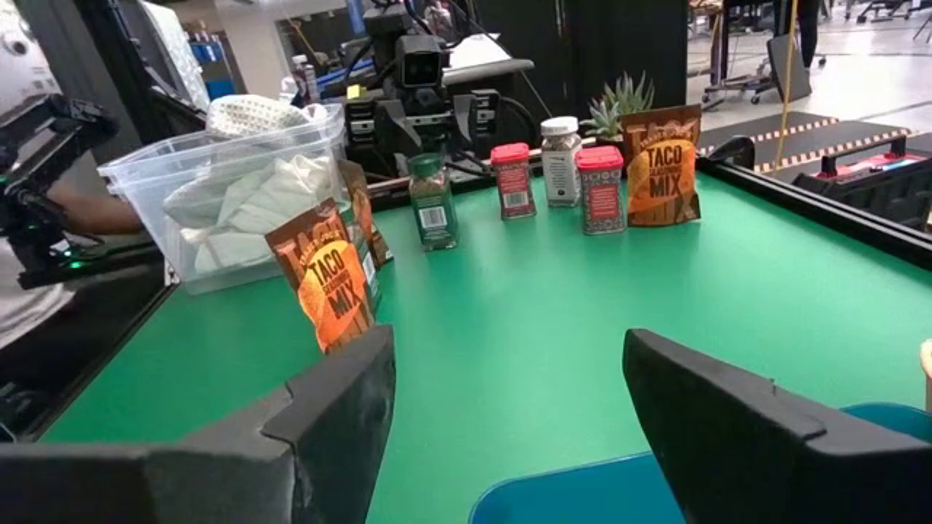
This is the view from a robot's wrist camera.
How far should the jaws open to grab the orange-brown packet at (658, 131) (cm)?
Approximately 6.7 centimeters.
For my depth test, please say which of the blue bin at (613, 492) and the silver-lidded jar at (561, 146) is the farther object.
The silver-lidded jar.
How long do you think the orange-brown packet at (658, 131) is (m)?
Approximately 0.121 meters.
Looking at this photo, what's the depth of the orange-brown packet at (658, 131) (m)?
Approximately 0.481 meters.
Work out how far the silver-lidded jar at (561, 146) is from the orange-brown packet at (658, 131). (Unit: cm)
Approximately 13.2 centimeters.
